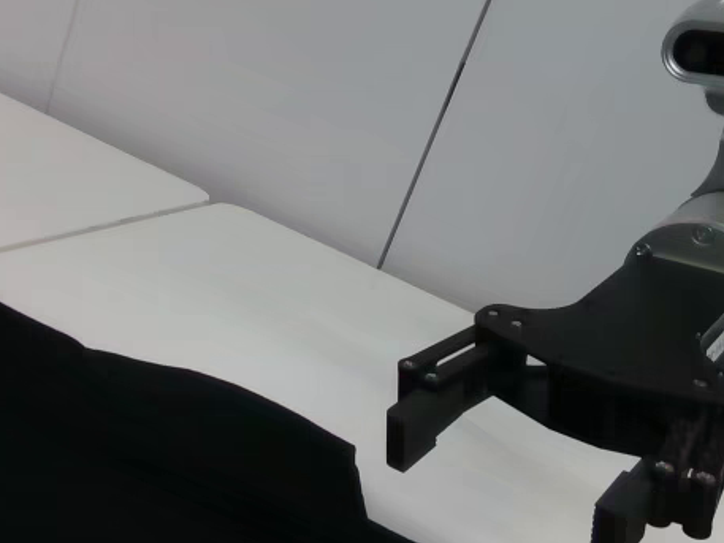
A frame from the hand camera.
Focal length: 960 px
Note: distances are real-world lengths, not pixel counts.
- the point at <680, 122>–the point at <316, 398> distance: 16.4 inches
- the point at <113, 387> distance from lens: 18.5 inches
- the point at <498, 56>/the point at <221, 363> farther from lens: the point at <498, 56>
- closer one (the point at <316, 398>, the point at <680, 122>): the point at <316, 398>
